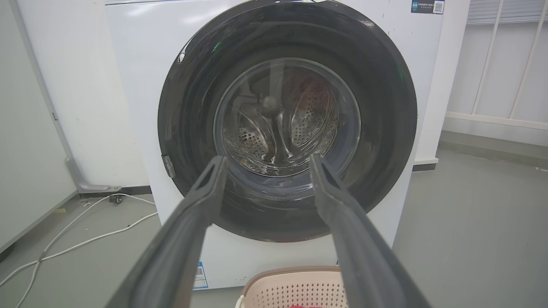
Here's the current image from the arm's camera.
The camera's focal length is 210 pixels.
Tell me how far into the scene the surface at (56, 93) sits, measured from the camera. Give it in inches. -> 35.4 inches
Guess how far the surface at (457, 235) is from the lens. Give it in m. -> 0.757 meters
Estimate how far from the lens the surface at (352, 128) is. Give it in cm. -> 44.8 centimeters
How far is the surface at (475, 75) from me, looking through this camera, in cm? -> 142.1 centimeters
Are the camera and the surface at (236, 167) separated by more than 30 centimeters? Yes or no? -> yes
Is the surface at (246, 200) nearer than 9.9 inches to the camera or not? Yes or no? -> no
